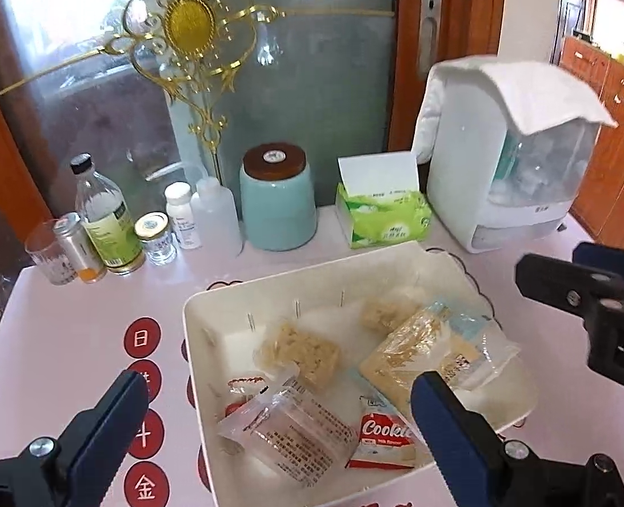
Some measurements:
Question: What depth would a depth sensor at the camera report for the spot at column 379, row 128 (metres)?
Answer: 0.564 m

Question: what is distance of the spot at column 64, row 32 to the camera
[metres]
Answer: 0.305 m

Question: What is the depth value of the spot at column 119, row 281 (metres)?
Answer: 0.478 m

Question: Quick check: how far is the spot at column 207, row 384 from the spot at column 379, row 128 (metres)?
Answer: 0.473 m

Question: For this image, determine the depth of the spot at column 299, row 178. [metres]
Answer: 0.453 m

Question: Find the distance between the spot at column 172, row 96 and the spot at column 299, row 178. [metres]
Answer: 0.213 m

